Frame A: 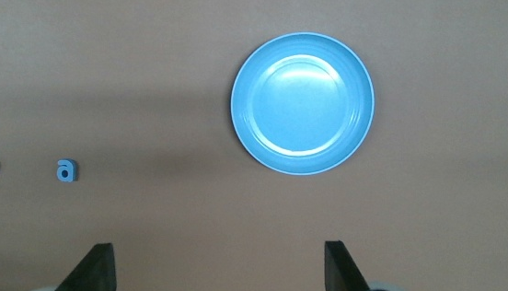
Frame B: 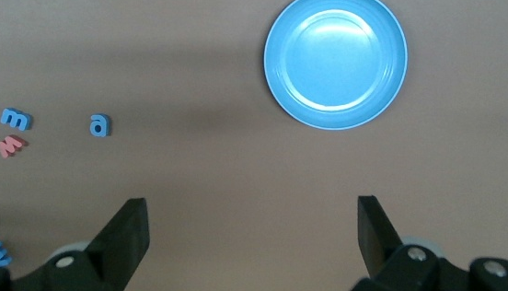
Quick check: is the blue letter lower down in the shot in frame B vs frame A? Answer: no
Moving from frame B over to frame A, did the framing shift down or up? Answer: up
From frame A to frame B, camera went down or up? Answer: down
